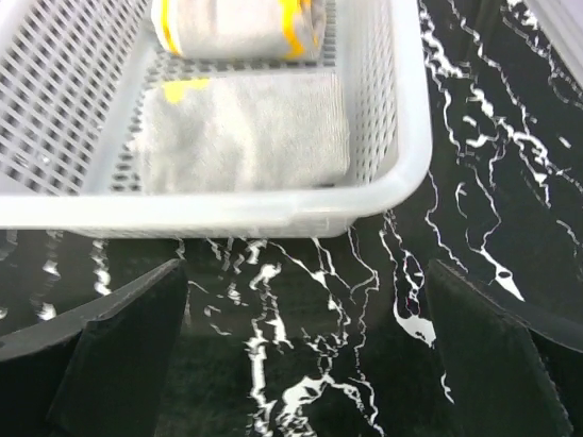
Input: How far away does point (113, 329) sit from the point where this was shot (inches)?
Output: 3.8
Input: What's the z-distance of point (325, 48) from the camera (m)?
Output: 0.365
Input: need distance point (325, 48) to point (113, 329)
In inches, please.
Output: 13.0
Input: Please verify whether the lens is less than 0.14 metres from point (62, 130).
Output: no
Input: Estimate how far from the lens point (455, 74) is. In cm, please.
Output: 34.1
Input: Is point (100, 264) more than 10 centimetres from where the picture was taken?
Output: yes
